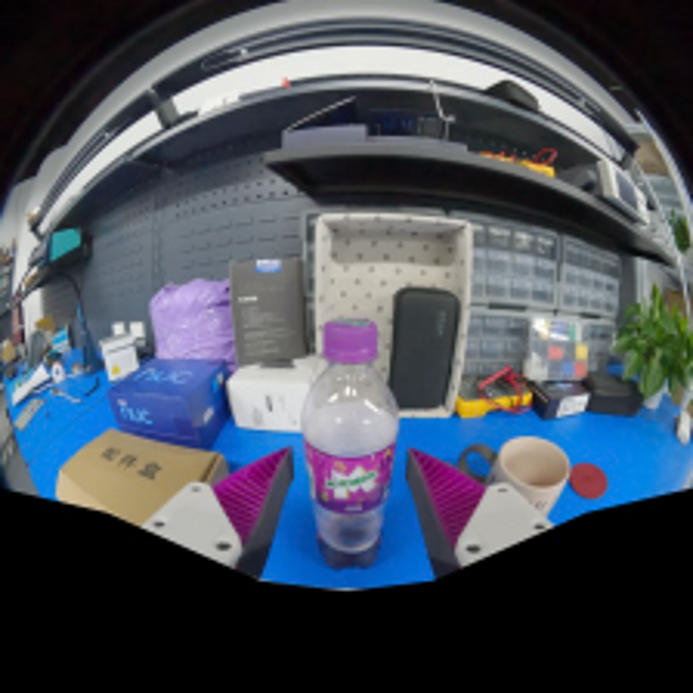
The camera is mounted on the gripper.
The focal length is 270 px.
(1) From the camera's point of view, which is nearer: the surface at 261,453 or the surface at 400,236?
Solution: The surface at 261,453.
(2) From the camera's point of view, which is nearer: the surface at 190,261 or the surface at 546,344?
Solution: The surface at 546,344.
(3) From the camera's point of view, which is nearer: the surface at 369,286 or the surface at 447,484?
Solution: The surface at 447,484.
